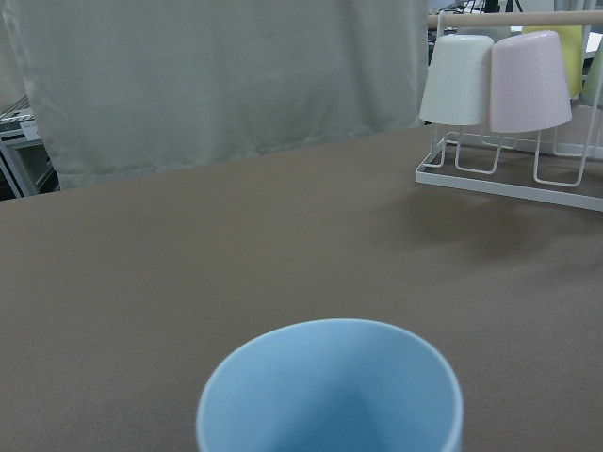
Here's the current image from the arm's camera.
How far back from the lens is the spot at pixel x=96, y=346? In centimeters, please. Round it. 37 cm
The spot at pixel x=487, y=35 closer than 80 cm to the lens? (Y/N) Y
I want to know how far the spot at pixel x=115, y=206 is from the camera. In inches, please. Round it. 23 in
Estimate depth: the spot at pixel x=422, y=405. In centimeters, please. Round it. 16 cm
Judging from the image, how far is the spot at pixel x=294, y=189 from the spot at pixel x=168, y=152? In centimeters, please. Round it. 76 cm
